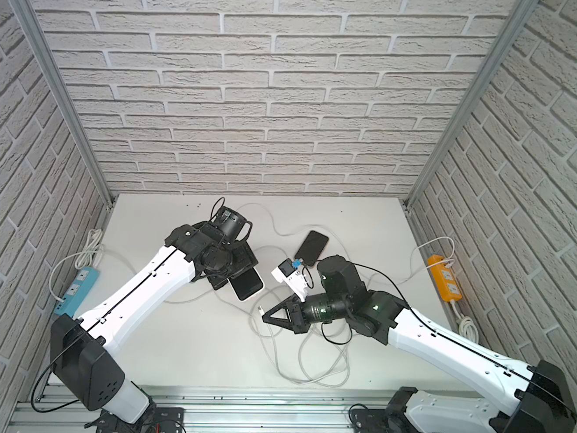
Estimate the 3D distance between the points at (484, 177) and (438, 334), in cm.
62.8
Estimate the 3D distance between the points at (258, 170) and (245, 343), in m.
0.602
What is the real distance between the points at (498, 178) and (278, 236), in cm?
63.7
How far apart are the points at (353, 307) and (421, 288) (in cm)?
55.5
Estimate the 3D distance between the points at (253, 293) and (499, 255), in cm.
66.0
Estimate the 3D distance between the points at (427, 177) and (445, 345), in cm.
83.8
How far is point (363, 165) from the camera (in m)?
1.139
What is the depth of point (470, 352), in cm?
46.8
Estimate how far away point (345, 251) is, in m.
1.087
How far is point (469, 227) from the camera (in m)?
0.946
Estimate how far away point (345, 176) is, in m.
1.180
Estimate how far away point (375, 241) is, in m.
1.106
